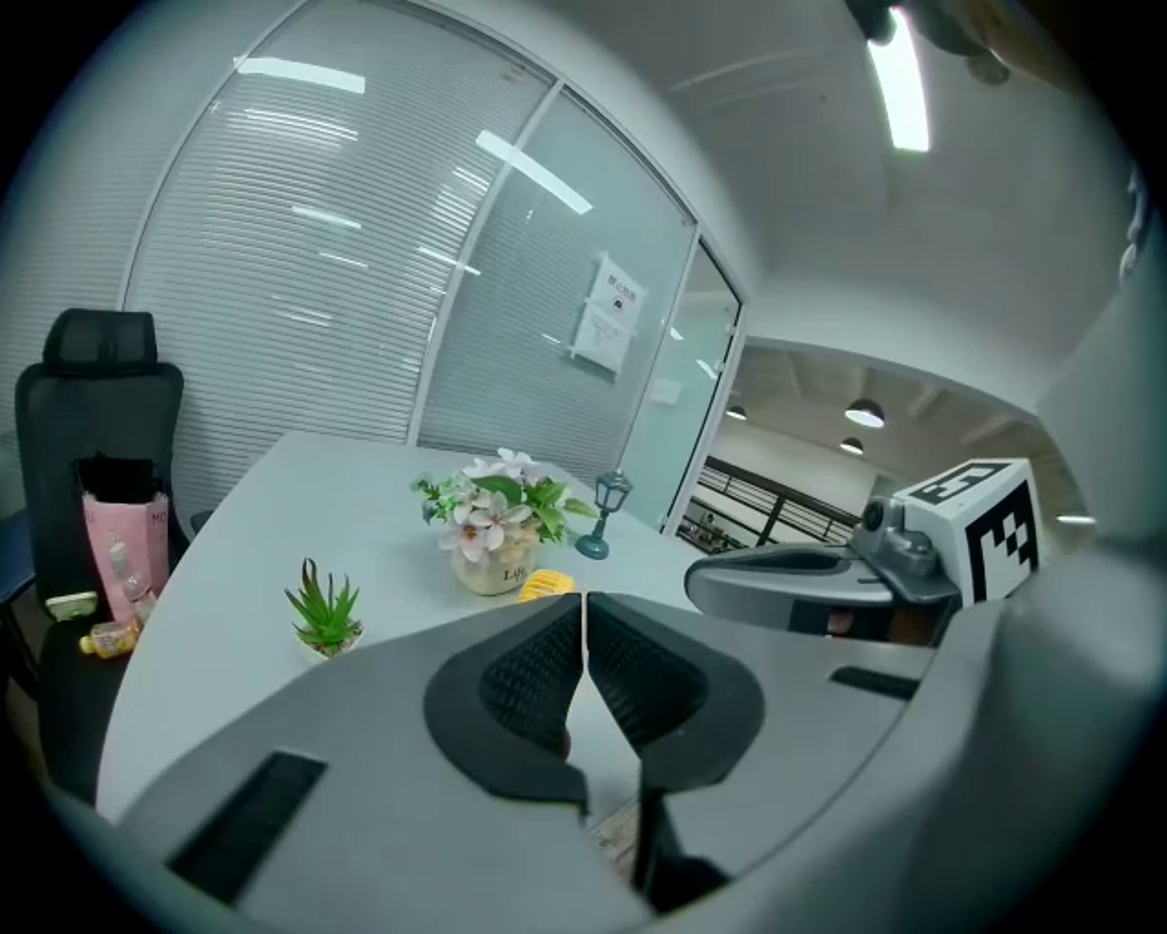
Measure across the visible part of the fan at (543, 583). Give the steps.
Real size ~ 4.2 cm
Opposite edges: (521, 588), (571, 578)
Size in pixels = sqrt((571 - 521)**2 + (588 - 578)**2) = 51 px
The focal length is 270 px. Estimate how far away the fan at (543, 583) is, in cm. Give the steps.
Distance from the camera = focal length * real size / size in pixels = 270 * 4.2 / 51 = 22.2 cm
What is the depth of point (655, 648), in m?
0.07
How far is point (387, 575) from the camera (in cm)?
31.8
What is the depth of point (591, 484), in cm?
152.8
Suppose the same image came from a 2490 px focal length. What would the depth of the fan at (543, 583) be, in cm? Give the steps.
Distance from the camera = focal length * real size / size in pixels = 2490 * 4.2 / 51 = 205.1 cm
